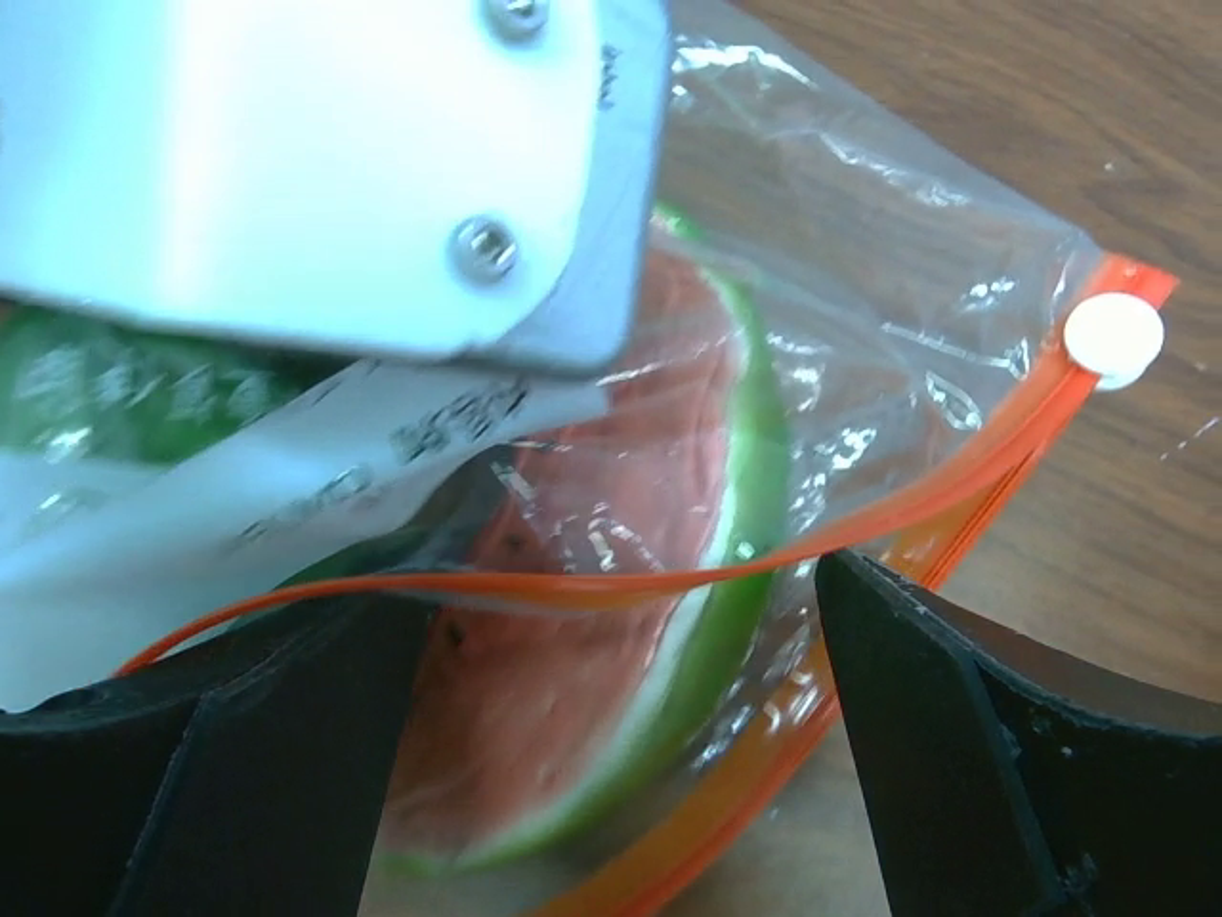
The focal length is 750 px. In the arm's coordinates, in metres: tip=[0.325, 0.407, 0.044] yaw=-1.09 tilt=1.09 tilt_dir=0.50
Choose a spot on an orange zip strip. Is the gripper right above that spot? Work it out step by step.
Orange zip strip: at (995, 459)
Going straight down, the gripper lands at: (619, 560)
Error right in the picture: about 0.084 m
Error up in the picture: about 0.025 m
Picture right, in the arm's axes = (cos(yaw), sin(yaw)) = (cos(-1.09), sin(-1.09)) = (0.462, -0.887)
Picture up, in the arm's axes = (-sin(yaw), cos(yaw)) = (0.887, 0.462)
Move = error right * picture right + error up * picture up = 0.084 * (0.462, -0.887) + 0.025 * (0.887, 0.462) = (0.061, -0.063) m
Target = tip + move = (0.325, 0.407) + (0.061, -0.063) = (0.386, 0.344) m
Length of the move = sqrt(0.061^2 + (-0.063)^2) = 0.088 m
Lined up (within 0.02 m)? 0.088 >= 0.02, so no
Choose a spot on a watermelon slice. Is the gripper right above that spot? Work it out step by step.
Watermelon slice: at (571, 707)
Going straight down, the gripper lands at: (619, 560)
Error right in the picture: about -0.009 m
Error up in the picture: about -0.027 m
Picture right, in the arm's axes = (cos(yaw), sin(yaw)) = (cos(-1.09), sin(-1.09)) = (0.462, -0.887)
Picture up, in the arm's axes = (-sin(yaw), cos(yaw)) = (0.887, 0.462)
Move = error right * picture right + error up * picture up = -0.009 * (0.462, -0.887) + (-0.027) * (0.887, 0.462) = (-0.028, -0.004) m
Target = tip + move = (0.325, 0.407) + (-0.028, -0.004) = (0.297, 0.403) m
Length of the move = sqrt((-0.028)^2 + (-0.004)^2) = 0.028 m
Lined up (within 0.02 m)? 0.028 >= 0.02, so no
